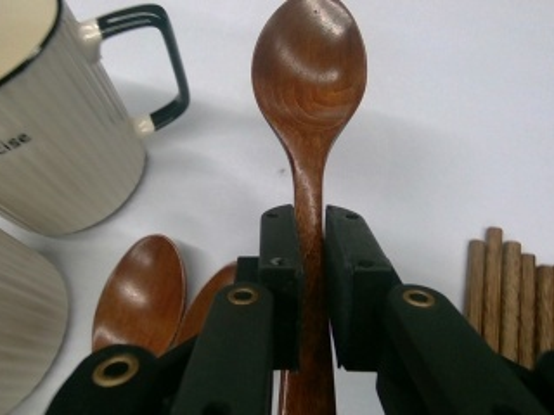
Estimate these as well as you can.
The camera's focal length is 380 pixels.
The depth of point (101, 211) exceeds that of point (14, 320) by 0.054 m.
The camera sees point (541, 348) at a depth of 0.159 m.
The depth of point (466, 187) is 0.204 m.
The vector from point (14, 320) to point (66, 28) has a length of 0.115 m.
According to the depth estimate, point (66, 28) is 0.141 m from the camera.
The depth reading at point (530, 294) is 0.170 m.
